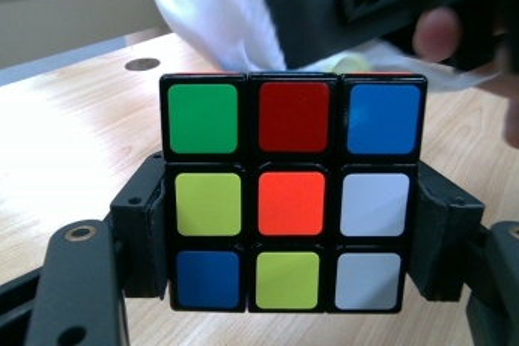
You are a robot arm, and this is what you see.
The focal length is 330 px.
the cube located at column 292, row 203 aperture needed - 0.061 meters
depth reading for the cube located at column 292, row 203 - 0.081 meters
